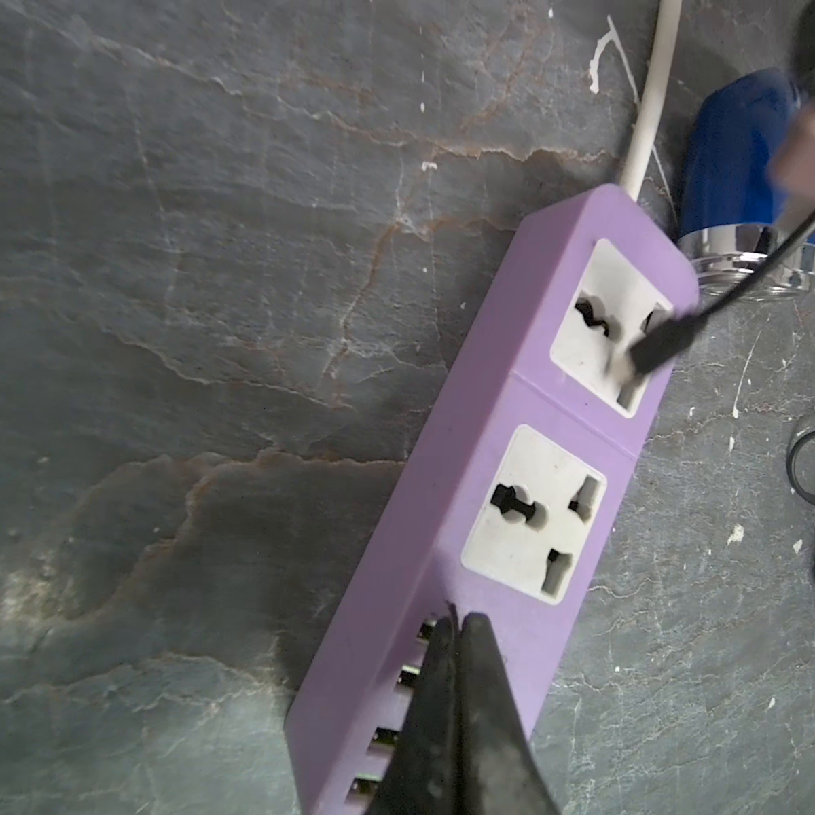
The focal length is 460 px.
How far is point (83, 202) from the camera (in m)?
0.094
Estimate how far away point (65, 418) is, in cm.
9.4
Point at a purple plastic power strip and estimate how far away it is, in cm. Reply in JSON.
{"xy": [505, 388], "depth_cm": 10.6}
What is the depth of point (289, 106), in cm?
11.0
